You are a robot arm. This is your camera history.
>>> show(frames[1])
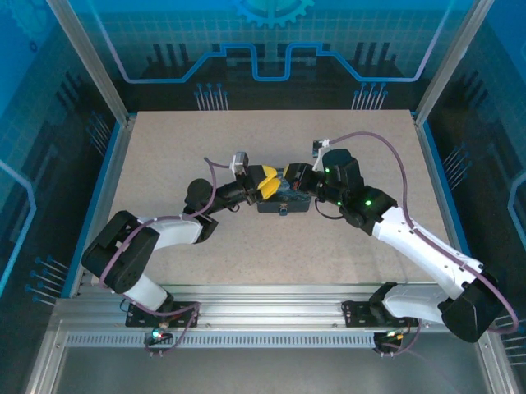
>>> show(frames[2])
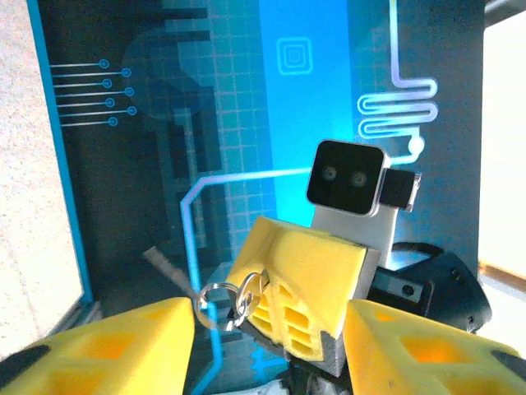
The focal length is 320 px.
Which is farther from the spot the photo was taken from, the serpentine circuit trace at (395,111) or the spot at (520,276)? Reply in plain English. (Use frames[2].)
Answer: Between the spot at (520,276) and the serpentine circuit trace at (395,111), the one that lies farther from the camera is the spot at (520,276).
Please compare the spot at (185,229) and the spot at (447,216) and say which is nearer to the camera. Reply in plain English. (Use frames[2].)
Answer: Of the spot at (185,229) and the spot at (447,216), the shallower in depth is the spot at (185,229).
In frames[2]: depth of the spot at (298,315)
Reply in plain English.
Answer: The estimated depth of the spot at (298,315) from the camera is 11.6 cm.
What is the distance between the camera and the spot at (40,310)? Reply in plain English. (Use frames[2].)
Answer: The range from the camera to the spot at (40,310) is 45.7 cm.
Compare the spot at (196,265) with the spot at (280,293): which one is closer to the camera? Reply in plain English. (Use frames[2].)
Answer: The spot at (196,265) and the spot at (280,293) differ in depth, and the closer of them is the spot at (280,293).
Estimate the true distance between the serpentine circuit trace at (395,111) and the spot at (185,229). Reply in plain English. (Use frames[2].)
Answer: The real-world distance between the serpentine circuit trace at (395,111) and the spot at (185,229) is approximately 54.3 cm.
